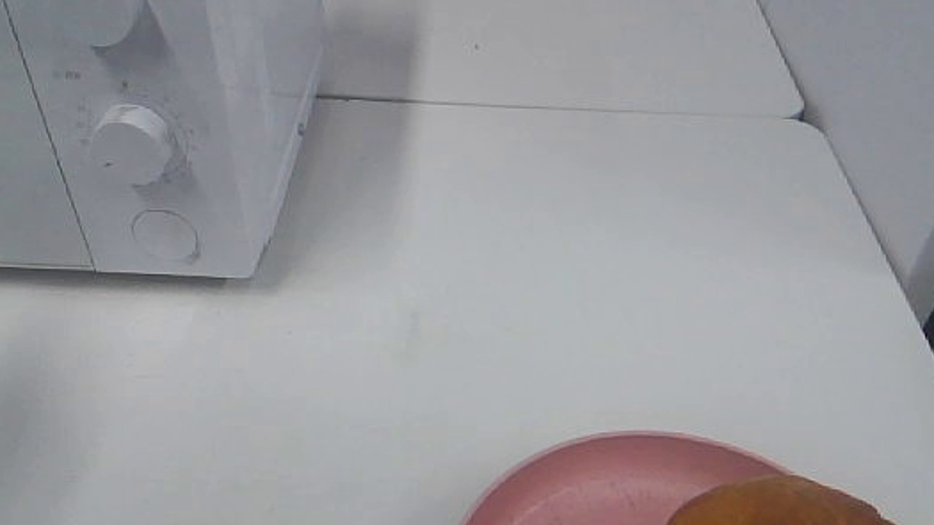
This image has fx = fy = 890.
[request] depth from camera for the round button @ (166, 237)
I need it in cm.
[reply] 50.4 centimetres
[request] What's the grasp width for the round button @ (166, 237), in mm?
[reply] 35 millimetres
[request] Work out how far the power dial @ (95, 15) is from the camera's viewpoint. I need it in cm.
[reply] 40.0 centimetres
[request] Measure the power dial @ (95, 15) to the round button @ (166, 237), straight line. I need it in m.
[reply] 0.133 metres
